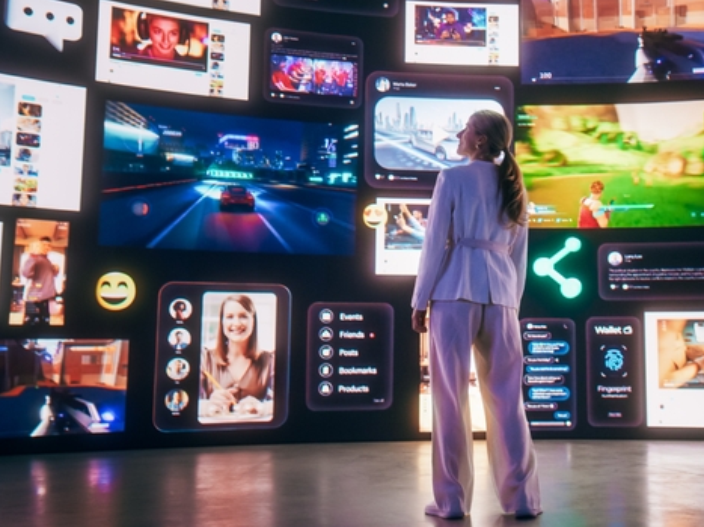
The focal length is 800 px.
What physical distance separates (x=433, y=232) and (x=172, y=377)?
2.73 metres

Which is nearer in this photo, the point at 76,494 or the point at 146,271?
the point at 76,494

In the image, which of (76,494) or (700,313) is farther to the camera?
(700,313)

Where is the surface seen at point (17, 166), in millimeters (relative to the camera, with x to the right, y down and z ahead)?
(-1894, -571, 5063)

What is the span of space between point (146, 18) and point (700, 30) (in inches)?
148

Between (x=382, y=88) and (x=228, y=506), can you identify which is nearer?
(x=228, y=506)

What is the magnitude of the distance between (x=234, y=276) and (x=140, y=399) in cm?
94

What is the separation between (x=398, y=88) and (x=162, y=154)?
64.4 inches

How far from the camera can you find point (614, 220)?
17.7ft

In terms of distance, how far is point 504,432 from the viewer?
117 inches

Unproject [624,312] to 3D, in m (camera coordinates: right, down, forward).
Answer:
(1.92, 0.35, 5.41)

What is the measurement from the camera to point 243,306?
5.43m

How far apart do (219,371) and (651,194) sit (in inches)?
123

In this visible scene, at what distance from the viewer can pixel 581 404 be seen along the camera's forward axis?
5449 mm

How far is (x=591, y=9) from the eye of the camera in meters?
5.58

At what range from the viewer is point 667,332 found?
530 cm

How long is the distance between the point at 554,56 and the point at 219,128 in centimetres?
238

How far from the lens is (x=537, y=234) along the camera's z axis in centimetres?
559

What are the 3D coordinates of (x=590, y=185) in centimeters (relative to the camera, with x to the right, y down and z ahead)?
(168, -55, 545)

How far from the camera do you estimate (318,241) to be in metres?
5.54

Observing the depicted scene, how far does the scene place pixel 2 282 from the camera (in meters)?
5.03
